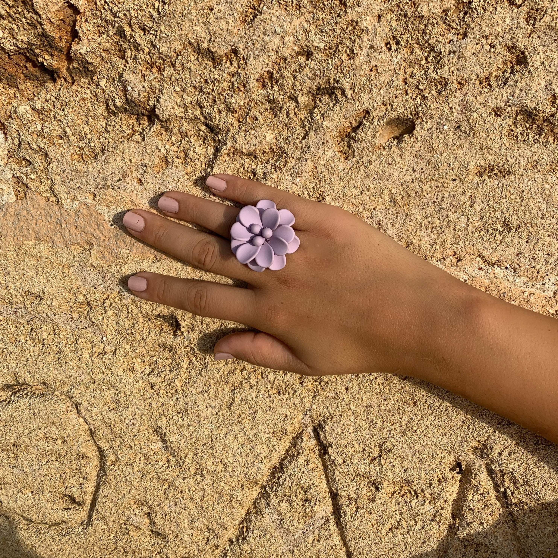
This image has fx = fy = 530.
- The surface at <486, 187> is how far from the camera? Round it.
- Estimated at 30 cm.
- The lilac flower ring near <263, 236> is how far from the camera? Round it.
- Estimated at 29 cm.
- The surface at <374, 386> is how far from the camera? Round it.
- Estimated at 33 cm.
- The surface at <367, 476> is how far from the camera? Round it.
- Estimated at 34 cm.
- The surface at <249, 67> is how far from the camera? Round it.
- Estimated at 29 cm.
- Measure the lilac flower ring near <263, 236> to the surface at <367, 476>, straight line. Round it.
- About 17 cm apart.
